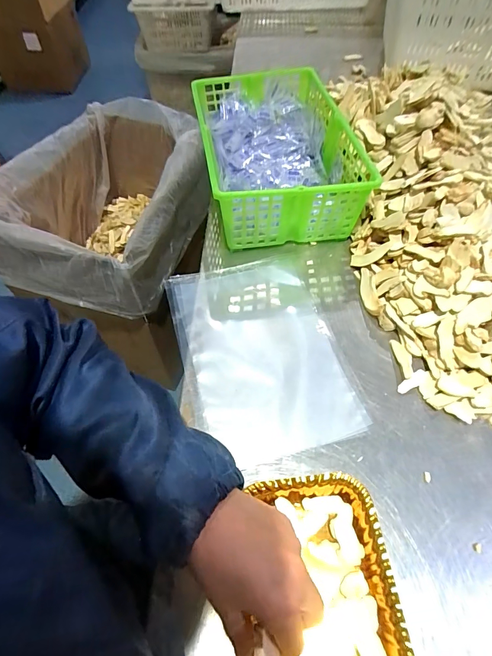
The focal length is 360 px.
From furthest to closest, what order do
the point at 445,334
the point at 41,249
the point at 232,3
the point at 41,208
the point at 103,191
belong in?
the point at 103,191
the point at 232,3
the point at 41,208
the point at 41,249
the point at 445,334

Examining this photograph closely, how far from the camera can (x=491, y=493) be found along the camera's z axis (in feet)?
1.148

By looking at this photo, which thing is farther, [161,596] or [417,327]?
[417,327]

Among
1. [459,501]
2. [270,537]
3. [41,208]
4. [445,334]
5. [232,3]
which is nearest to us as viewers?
[270,537]

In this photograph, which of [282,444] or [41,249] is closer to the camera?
[282,444]

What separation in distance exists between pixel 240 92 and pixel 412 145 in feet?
1.064

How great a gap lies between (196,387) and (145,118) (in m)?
0.973

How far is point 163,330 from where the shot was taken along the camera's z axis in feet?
3.274

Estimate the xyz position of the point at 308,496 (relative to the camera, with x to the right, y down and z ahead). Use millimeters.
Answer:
(58, 157, 338)

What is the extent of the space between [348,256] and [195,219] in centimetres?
57.6

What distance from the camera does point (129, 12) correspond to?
1911 millimetres

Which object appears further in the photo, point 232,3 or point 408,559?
point 232,3

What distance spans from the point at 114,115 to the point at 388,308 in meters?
1.041

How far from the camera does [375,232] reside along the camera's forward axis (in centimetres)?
51.3

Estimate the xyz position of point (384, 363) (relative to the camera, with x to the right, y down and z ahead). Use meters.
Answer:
(0.165, 0.042, 0.431)

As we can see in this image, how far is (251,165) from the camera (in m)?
0.588

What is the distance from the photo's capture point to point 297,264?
20.59 inches

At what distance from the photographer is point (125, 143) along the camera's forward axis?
1.143 metres

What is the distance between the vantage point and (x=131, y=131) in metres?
1.101

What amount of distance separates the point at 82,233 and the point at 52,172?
292mm

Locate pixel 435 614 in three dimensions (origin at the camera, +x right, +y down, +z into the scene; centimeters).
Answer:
(15.7, 23.7, 29.7)

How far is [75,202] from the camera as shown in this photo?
45.40 inches

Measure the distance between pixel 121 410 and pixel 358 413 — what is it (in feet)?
0.801
